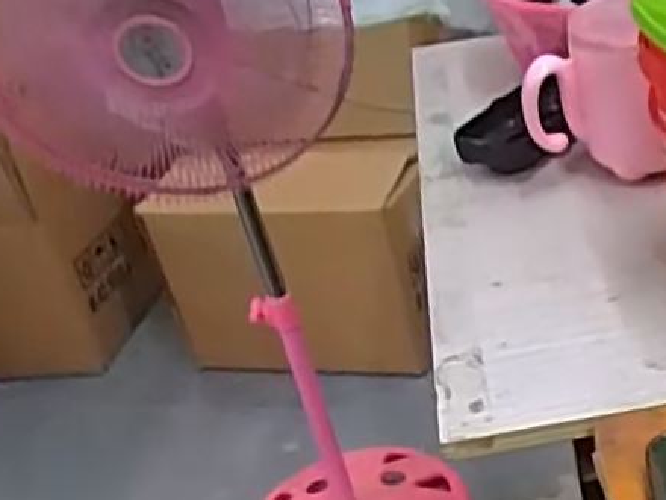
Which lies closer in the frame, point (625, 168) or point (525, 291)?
point (525, 291)

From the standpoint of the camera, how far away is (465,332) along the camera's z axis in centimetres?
50.5

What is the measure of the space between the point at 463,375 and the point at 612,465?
9.5cm

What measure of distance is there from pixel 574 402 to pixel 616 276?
92mm

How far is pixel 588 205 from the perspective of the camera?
0.576 meters

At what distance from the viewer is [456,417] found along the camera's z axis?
44.7 cm

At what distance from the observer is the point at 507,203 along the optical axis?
0.616 meters

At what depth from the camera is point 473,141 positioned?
0.625 meters

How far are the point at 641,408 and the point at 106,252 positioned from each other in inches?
62.47

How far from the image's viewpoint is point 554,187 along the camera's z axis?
2.003ft

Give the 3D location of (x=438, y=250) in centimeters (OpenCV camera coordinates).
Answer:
(5.8, 0.0, 57.6)

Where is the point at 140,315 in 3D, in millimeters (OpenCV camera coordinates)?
(-323, 120, 1970)

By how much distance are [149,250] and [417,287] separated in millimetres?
502

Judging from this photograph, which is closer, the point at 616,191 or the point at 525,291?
the point at 525,291

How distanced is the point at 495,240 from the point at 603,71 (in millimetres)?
109

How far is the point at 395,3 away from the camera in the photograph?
1796 mm

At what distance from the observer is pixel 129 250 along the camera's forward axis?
6.269 feet

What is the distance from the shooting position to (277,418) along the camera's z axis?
68.38 inches

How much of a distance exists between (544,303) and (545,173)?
5.35 inches

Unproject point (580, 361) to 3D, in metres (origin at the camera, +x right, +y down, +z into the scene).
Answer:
(0.110, 0.050, 0.458)
